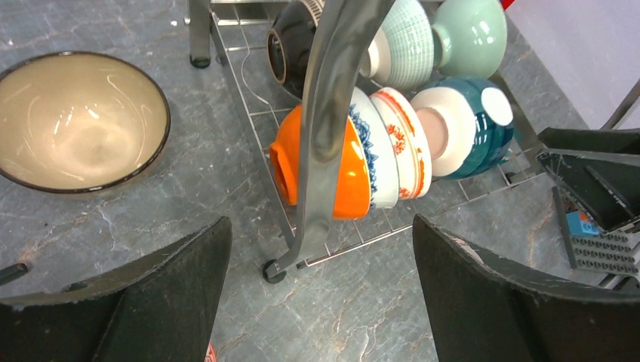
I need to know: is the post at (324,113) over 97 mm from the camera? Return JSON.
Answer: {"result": true}
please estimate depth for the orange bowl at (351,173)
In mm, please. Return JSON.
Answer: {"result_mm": 243}
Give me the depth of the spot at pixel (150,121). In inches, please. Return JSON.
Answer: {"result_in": 11.8}
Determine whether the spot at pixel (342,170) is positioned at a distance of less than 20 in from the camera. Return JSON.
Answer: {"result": true}
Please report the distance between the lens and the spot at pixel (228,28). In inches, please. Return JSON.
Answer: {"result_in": 16.5}
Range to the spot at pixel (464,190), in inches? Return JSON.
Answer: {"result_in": 17.7}
